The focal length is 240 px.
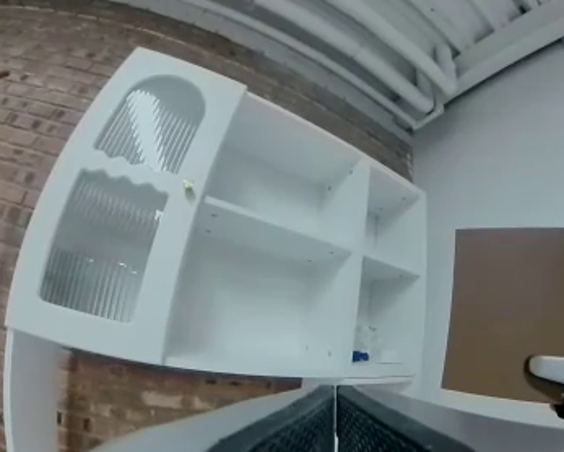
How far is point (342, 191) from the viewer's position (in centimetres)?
79.4

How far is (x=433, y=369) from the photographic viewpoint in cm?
80.8

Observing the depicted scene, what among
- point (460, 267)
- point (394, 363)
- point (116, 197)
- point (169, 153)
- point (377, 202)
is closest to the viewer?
point (460, 267)

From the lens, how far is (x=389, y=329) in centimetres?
73.3

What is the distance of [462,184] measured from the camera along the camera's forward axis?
1.012 metres

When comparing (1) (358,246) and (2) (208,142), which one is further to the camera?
(1) (358,246)

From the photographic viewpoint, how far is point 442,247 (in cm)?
100.4

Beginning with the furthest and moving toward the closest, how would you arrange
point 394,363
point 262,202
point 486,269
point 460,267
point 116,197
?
point 262,202 → point 394,363 → point 116,197 → point 460,267 → point 486,269

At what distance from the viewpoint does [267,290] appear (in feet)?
2.435

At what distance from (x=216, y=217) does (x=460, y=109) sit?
4.832ft

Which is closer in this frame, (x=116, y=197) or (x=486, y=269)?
(x=486, y=269)

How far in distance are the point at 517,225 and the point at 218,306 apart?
3.670 feet

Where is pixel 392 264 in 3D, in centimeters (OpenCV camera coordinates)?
(32.0, 10.7, 65.7)

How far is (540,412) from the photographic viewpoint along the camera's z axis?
35.9 cm

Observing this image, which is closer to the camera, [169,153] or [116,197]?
[116,197]

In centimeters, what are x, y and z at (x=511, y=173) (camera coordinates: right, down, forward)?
(95.6, -27.3, 77.8)

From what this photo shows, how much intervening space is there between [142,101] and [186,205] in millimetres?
272

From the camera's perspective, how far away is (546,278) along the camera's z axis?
0.609 feet

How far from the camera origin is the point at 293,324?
73.8cm

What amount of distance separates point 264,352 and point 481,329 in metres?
0.606

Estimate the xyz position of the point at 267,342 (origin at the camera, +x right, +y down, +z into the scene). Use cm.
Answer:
(-5.3, 34.7, 69.3)

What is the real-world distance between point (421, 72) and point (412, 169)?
60.0 centimetres

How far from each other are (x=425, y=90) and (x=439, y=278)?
1024mm
